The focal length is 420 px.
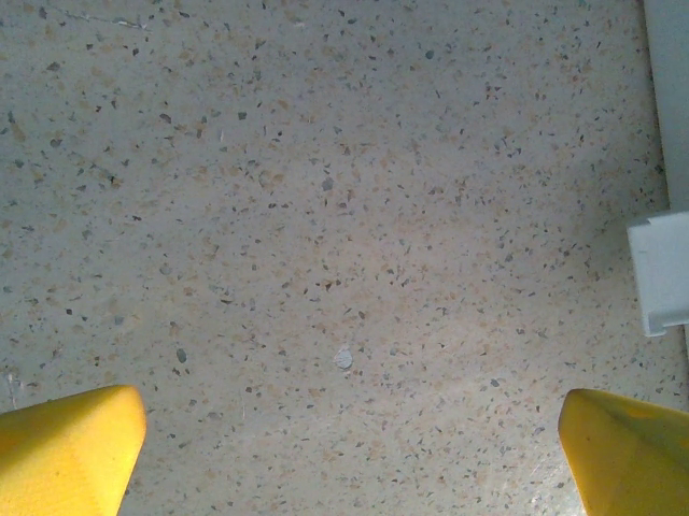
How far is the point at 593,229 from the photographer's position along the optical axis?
188 millimetres

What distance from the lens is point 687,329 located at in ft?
0.675

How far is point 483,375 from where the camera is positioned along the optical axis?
18.9 cm

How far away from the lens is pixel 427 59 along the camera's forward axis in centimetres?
15.8

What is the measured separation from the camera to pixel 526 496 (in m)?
0.208

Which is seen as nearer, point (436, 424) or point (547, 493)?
point (436, 424)

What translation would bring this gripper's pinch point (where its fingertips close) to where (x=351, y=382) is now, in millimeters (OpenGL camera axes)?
(2, -18, -82)

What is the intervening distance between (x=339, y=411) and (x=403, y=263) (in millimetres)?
68

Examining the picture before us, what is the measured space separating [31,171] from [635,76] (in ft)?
0.780

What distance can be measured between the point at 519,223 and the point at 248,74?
0.407 feet

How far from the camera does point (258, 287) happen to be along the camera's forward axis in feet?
0.525

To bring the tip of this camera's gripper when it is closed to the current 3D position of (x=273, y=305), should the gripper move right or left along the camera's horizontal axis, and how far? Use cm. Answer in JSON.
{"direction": "left", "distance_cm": 2.9}

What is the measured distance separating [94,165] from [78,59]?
1.31 inches

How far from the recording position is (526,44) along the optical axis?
0.166 meters

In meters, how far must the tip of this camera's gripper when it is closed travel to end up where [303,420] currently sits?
0.090

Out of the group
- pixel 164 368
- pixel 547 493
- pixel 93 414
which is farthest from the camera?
pixel 547 493

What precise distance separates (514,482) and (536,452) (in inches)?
0.73

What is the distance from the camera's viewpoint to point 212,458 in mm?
168

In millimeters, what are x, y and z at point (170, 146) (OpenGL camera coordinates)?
(-60, 38, -145)

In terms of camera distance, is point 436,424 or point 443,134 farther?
point 436,424

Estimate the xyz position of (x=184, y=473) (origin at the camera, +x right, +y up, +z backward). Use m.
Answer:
(-0.064, -0.087, -0.167)

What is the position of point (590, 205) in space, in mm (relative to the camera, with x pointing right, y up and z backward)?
(110, 23, -186)

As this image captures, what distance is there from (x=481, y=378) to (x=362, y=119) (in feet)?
0.409

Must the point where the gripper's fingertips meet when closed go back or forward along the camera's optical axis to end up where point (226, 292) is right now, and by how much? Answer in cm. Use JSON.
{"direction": "forward", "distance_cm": 6.5}

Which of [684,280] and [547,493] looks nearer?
[684,280]

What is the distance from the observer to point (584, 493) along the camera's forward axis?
8.5cm

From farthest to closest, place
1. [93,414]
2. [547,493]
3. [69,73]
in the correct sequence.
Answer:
1. [547,493]
2. [69,73]
3. [93,414]
